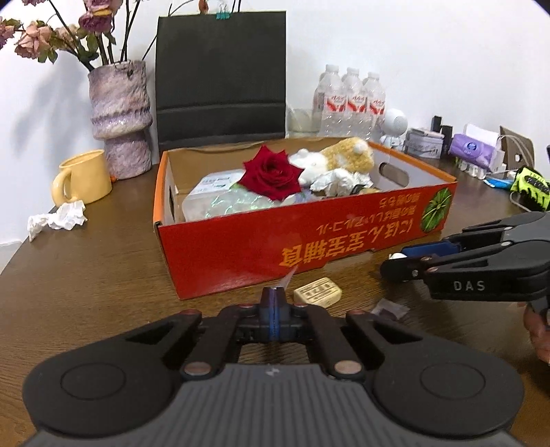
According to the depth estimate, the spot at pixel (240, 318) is four inches from the camera.
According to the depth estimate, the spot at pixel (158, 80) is fifteen inches from the camera.
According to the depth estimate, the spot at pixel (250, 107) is eighteen inches from the camera.
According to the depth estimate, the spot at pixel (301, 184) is fourteen inches from the camera.
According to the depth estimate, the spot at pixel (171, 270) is seven inches from the camera.
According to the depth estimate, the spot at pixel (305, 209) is seven inches from the camera.
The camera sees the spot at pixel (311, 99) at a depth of twenty-three inches.
